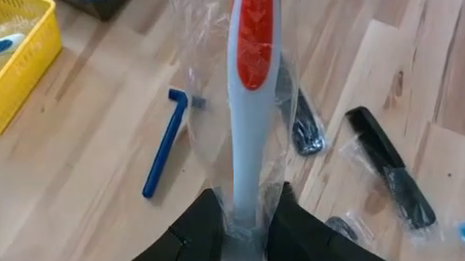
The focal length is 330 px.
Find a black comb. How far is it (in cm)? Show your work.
Position in the image: (415, 207)
Opposite edges: (354, 109), (426, 227)
Size in pixels = sqrt((426 - 354)^2 + (227 - 109)^2) = 138 px
Actual size ≈ 12.7 cm
Distance from the camera = focal length * actual size / size in pixels = 330 * 12.7 / 138 = 30.4 cm
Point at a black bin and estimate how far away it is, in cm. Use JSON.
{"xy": [100, 4], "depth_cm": 35.2}
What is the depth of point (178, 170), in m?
0.32
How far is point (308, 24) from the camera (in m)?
0.38
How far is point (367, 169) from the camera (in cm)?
31.8
